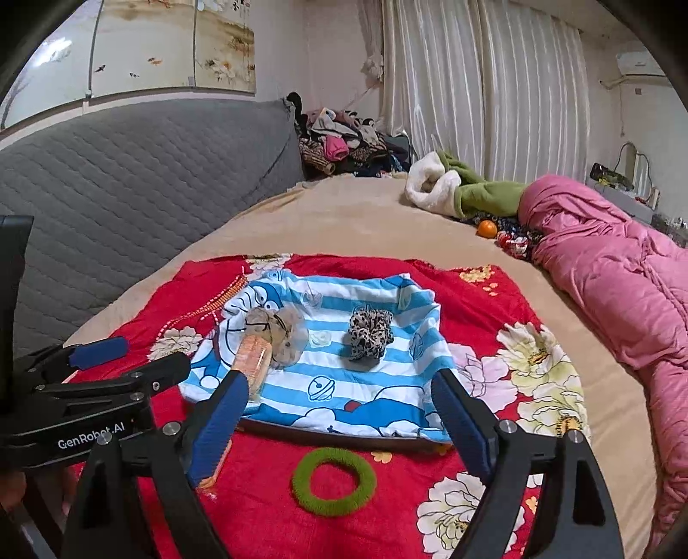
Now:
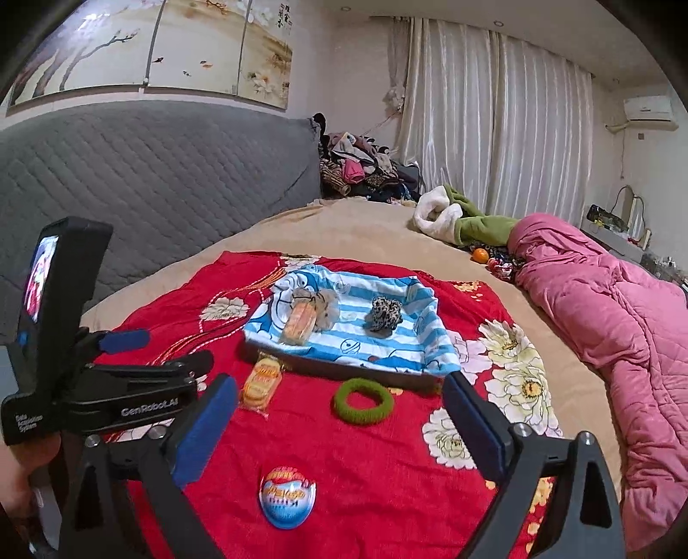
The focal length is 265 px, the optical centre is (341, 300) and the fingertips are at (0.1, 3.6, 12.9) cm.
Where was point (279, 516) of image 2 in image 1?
out of view
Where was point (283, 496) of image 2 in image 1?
out of view
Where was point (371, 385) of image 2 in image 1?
[344, 458]
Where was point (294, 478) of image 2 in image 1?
out of view
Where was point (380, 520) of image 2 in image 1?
out of view
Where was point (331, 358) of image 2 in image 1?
[286, 422]
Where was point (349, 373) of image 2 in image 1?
[316, 439]
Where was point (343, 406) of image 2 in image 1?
[306, 491]
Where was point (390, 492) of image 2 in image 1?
out of view
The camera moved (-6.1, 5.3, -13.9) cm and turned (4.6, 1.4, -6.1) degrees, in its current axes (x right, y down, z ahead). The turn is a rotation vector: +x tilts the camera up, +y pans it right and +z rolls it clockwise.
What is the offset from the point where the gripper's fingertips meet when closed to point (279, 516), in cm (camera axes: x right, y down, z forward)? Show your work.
Match in image 1: out of view, so can't triangulate
Depth: about 17.4 cm
Right of the camera: about -5.6 cm
Down from the camera: about 19.5 cm
From the fingertips = (right, down, depth) - fingertips = (-5.6, 19.5, 17.4) - (0.1, 3.6, 12.9) = (-5.7, 15.9, 4.5) cm
Between the fingers? no
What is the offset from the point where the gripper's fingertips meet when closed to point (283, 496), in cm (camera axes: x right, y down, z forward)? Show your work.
Match in image 1: out of view, so can't triangulate
Depth: about 18.4 cm
Right of the camera: about -5.2 cm
Down from the camera: about 17.6 cm
From the fingertips = (right, down, depth) - fingertips = (-5.2, 17.6, 18.4) - (0.1, 3.6, 12.9) = (-5.3, 14.0, 5.5) cm
Between the fingers? no
